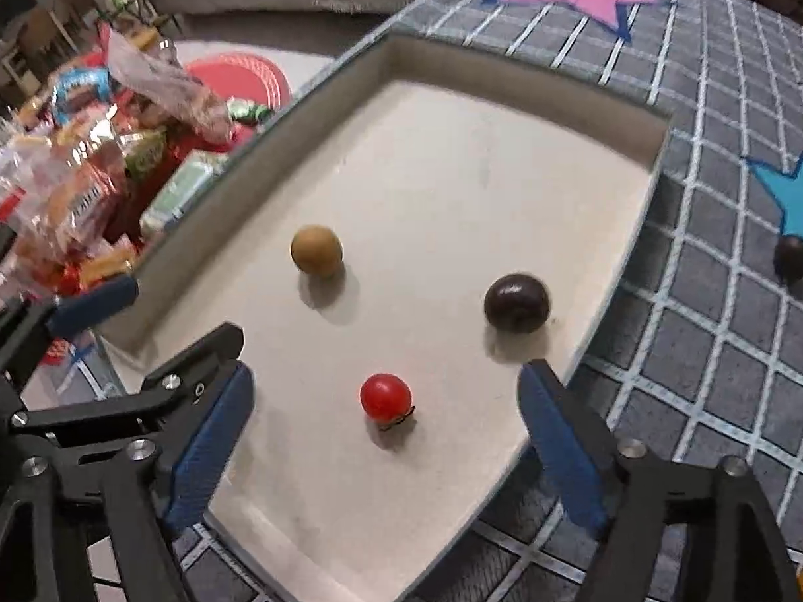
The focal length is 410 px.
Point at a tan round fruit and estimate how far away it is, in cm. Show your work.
Location: (315, 245)
Endpoints: (290, 251), (342, 251)
Size in pixels = 342 - 290 = 52 px
True size ≈ 2.5 cm
Distance = focal length * true size / size in pixels = 410 * 2.5 / 52 = 19.7 cm
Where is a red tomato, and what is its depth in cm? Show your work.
Location: (385, 394)
Endpoints: (362, 405), (410, 390)
Size in pixels = sqrt((410 - 362)^2 + (405 - 390)^2) = 50 px
True size ≈ 2.0 cm
Distance = focal length * true size / size in pixels = 410 * 2.0 / 50 = 16.4 cm
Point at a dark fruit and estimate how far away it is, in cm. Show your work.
Location: (517, 305)
Endpoints: (517, 273), (517, 333)
Size in pixels = 333 - 273 = 60 px
True size ≈ 2.4 cm
Distance = focal length * true size / size in pixels = 410 * 2.4 / 60 = 16.4 cm
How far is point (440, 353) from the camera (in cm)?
17.5
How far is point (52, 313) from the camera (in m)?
0.148
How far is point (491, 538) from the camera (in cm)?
13.1
